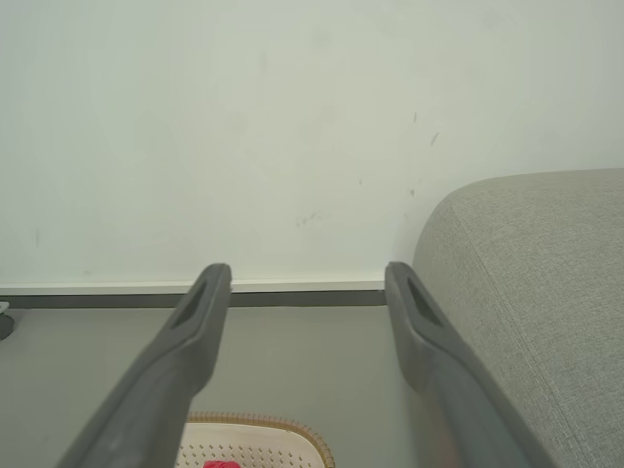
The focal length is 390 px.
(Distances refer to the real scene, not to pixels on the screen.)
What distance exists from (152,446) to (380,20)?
624 mm

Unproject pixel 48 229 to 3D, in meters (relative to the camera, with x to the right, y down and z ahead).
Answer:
(-0.544, -0.009, 0.804)

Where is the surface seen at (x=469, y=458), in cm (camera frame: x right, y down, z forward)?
(2.5, 3.6, 5.8)

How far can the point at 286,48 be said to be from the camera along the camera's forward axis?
60.1cm

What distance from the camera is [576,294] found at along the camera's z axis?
0.962ft

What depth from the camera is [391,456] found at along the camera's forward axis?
1.740ft

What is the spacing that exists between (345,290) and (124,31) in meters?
0.581

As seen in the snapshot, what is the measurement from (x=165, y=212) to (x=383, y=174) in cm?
41.6

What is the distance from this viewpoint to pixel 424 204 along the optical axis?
27.22 inches

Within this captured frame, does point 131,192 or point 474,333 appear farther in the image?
point 131,192

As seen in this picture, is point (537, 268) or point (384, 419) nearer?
point (537, 268)

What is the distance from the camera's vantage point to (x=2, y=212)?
0.793 m

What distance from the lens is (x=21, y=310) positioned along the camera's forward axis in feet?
3.009

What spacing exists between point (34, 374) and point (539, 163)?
1006 millimetres

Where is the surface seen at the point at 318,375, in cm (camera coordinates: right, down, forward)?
(1.2, 25.2, 67.2)

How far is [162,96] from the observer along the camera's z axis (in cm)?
65.4

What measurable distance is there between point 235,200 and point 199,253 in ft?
0.487

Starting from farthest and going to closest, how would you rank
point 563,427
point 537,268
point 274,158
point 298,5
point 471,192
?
1. point 274,158
2. point 298,5
3. point 471,192
4. point 537,268
5. point 563,427

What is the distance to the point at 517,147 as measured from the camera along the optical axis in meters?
0.629

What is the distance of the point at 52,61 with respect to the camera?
0.645m

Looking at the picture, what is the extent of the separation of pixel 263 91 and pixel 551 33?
16.91 inches

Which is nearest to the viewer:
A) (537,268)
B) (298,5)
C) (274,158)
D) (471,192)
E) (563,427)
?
(563,427)

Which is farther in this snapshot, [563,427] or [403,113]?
[403,113]
